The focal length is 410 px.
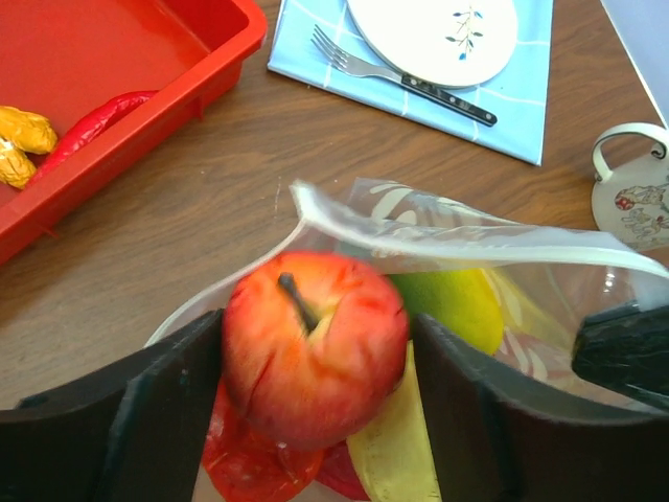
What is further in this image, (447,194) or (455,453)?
(447,194)

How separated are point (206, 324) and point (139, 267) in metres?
0.23

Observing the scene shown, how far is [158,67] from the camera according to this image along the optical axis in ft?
1.15

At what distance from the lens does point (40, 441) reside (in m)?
0.06

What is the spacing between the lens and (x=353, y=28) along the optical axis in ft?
1.37

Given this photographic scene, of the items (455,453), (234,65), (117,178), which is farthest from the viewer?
(117,178)

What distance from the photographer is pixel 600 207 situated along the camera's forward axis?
0.46 meters

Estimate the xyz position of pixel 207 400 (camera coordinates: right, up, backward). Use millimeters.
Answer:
(-42, -45, -126)

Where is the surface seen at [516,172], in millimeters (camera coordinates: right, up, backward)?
(193, 91, -447)

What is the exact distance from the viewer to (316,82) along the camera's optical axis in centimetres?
38.5

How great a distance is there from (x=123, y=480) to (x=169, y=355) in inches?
1.15

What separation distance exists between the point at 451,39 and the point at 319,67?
15.8 centimetres

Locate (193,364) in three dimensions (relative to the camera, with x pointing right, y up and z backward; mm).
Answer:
(-41, -31, -113)

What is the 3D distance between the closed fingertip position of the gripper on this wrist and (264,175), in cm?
24.4

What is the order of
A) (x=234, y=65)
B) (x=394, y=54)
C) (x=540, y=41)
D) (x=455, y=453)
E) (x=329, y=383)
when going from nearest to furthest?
1. (x=455, y=453)
2. (x=329, y=383)
3. (x=234, y=65)
4. (x=394, y=54)
5. (x=540, y=41)

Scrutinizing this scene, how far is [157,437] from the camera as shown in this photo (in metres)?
0.09

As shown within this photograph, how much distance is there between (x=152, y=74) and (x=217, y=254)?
0.17 m

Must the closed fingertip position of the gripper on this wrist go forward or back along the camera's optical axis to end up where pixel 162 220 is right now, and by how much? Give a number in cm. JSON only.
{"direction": "forward", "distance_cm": 18.5}

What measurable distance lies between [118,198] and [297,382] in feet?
0.92

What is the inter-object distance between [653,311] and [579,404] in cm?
4.2

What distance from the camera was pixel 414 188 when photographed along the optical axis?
0.41 m

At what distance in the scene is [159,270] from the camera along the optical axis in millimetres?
325

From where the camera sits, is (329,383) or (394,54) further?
(394,54)

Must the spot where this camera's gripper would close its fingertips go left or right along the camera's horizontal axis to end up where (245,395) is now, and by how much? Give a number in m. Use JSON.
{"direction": "left", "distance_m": 0.021}

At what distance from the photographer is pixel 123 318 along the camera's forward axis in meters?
0.31

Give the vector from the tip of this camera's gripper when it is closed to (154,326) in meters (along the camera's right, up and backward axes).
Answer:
(-0.138, -0.032, -0.168)
